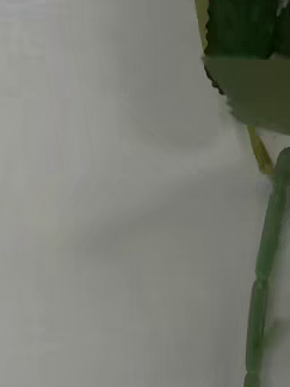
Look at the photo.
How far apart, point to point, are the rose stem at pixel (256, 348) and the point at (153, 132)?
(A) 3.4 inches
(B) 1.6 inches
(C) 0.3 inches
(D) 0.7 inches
A
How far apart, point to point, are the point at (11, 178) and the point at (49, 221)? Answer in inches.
0.8 inches
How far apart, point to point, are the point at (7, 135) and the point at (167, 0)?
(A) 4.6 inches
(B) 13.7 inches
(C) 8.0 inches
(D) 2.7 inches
D
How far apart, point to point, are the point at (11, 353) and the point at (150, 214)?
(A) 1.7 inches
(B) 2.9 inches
B
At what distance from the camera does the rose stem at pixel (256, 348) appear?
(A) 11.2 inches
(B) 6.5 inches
B
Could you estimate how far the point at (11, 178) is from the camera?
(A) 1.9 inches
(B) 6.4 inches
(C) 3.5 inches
B
